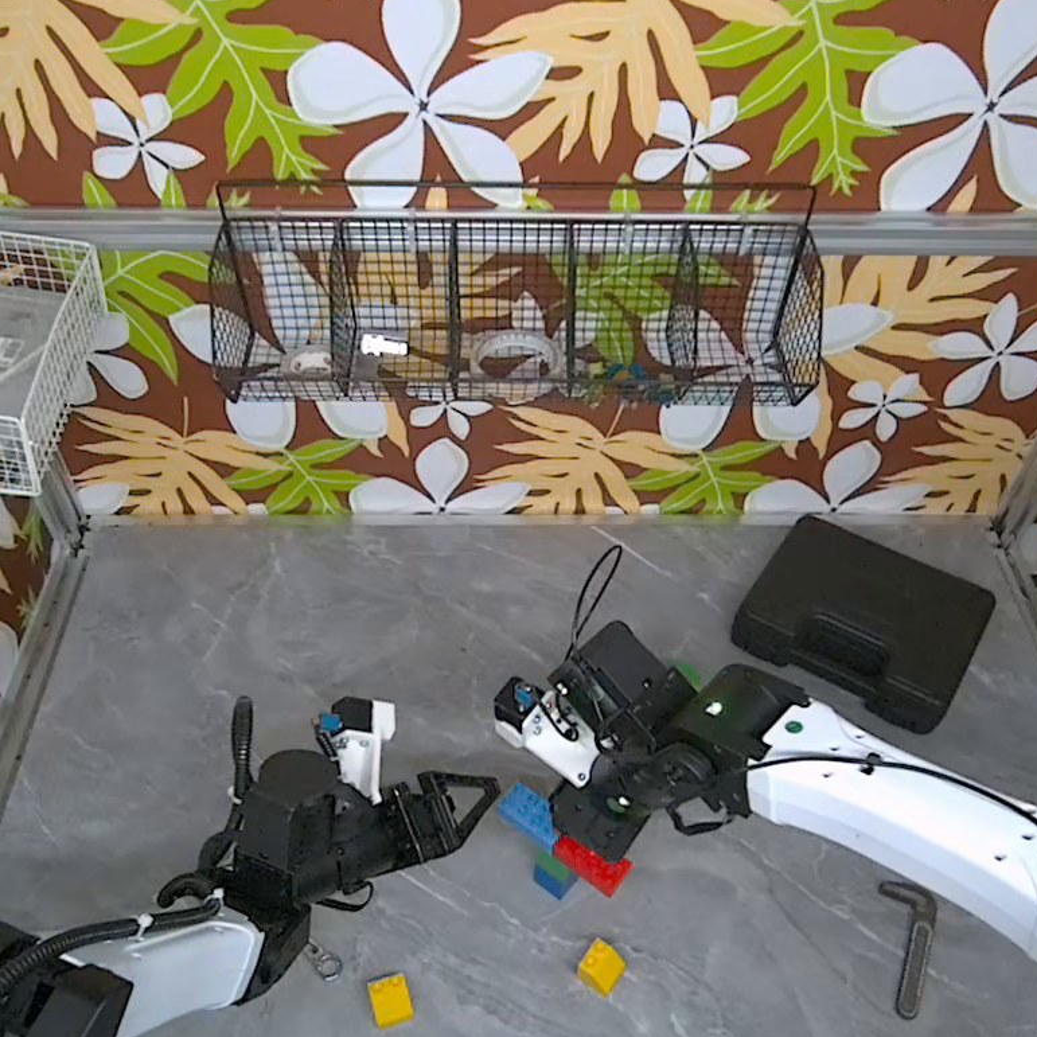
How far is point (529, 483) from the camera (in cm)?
123.6
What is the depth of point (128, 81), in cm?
85.9
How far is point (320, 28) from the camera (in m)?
0.81
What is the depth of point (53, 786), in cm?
99.9
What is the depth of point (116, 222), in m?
0.95
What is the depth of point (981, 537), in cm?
124.0
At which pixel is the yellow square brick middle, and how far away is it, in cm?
(603, 966), 86.8 cm
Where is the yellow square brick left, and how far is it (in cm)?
(392, 997), 84.6 cm
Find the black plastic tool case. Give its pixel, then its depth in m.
(833, 595), 1.104 m
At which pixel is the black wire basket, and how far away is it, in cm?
(708, 296), 99.0 cm
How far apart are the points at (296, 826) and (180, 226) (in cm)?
59.4
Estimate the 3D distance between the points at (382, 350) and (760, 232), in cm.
38.3
